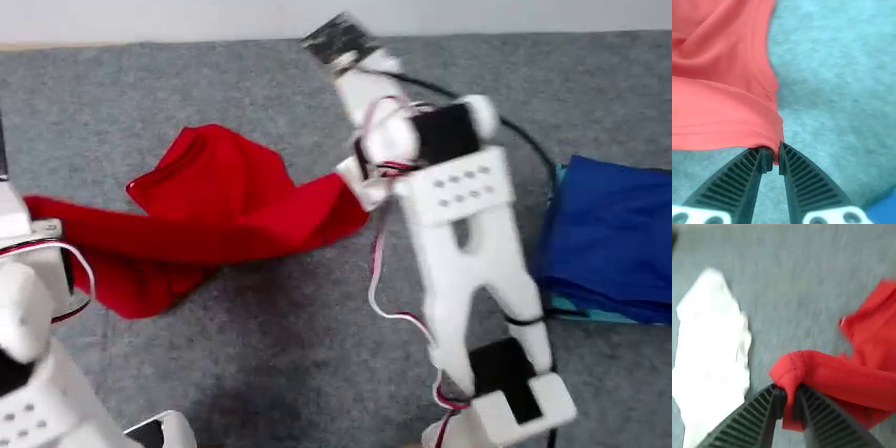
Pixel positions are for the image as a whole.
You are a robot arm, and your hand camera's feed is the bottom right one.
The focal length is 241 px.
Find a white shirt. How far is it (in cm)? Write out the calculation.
Location: (711, 356)
Edge pixels: (675, 358), (748, 361)
Size in pixels = √((748 − 675)² + (361 − 358)²) = 73 px
Real size ≈ 12.0 cm
Distance from the camera = focal length × real size / size in pixels = 241 × 12.0 / 73 = 39.6 cm
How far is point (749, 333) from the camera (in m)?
0.40
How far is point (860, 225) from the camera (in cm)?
44.5
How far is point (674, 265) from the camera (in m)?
0.51
